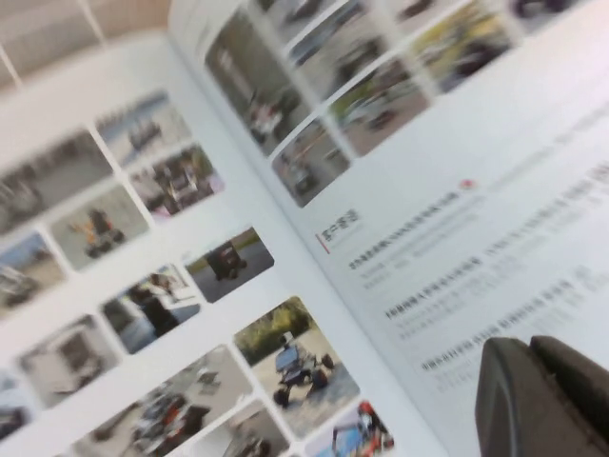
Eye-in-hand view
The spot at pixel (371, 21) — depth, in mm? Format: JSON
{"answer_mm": 256}
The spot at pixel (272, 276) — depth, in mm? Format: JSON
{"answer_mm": 299}
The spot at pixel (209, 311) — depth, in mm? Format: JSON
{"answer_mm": 288}
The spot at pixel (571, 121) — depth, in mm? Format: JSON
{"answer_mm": 237}
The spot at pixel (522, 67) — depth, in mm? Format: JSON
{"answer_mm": 239}
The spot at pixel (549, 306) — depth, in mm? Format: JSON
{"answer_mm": 255}
